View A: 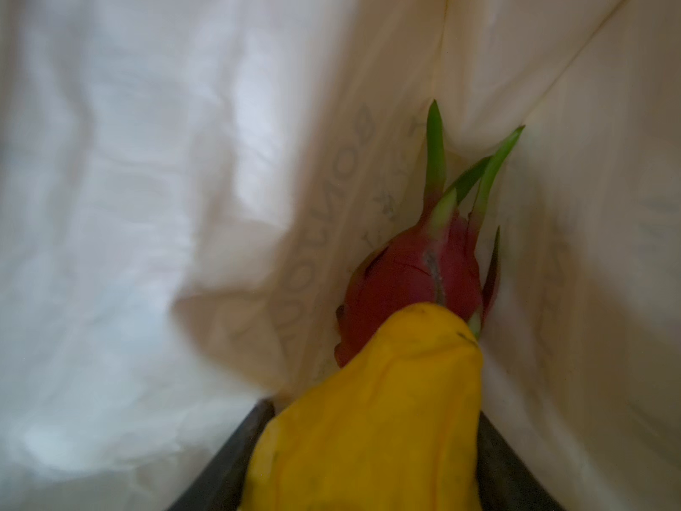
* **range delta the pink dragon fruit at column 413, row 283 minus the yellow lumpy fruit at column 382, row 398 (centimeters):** 8.2
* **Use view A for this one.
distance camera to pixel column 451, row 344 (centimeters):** 7.5
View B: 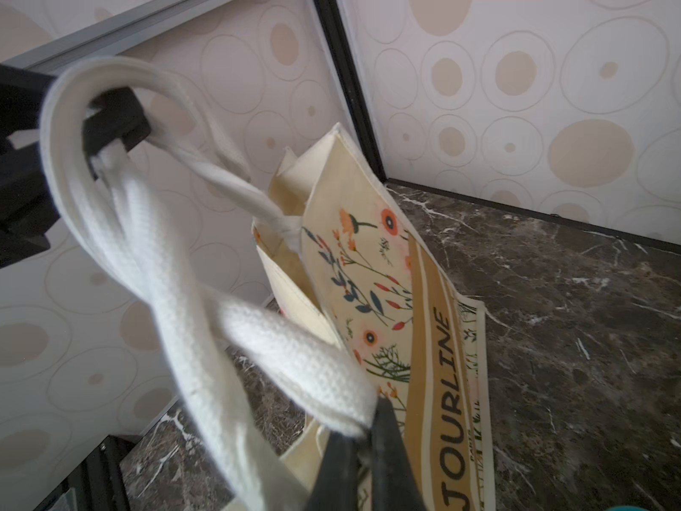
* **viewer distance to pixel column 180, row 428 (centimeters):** 48.5
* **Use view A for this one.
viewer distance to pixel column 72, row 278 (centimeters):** 6.6
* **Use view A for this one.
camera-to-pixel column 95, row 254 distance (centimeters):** 6.5
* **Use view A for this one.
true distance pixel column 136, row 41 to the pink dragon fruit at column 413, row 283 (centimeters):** 13.4
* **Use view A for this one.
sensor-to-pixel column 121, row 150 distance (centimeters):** 5.5
